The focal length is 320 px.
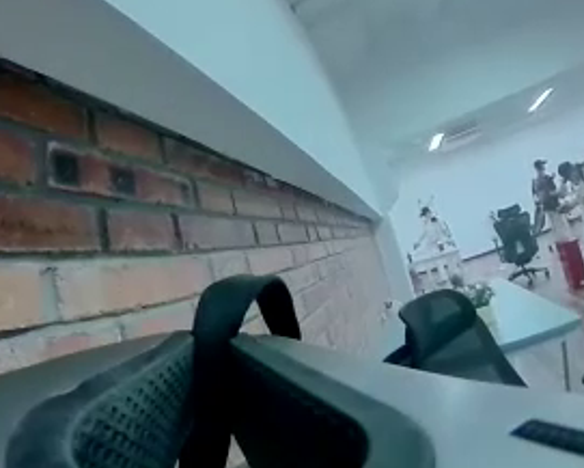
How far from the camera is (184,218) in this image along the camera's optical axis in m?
0.412

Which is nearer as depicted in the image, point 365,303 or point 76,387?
point 76,387

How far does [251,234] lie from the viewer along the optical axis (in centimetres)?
59.7

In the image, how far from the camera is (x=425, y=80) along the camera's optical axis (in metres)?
3.040

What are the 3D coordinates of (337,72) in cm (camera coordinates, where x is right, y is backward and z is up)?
(53.5, -320.7, 167.1)

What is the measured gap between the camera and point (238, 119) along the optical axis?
1.217 ft

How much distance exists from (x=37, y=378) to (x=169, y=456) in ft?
0.151

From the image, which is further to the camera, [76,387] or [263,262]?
[263,262]

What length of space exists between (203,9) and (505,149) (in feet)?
17.874

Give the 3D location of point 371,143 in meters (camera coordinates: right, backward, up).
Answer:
(0.816, -3.205, 0.877)

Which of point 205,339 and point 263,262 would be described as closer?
point 205,339

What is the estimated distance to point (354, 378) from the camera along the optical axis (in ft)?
0.266

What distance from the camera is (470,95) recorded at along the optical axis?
294.6 cm

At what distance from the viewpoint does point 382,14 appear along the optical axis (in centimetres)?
257.4

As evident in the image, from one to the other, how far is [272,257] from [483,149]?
16.696ft

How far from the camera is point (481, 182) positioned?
4.701m

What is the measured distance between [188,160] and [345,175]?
30.06 inches

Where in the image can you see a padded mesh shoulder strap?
(134,438)
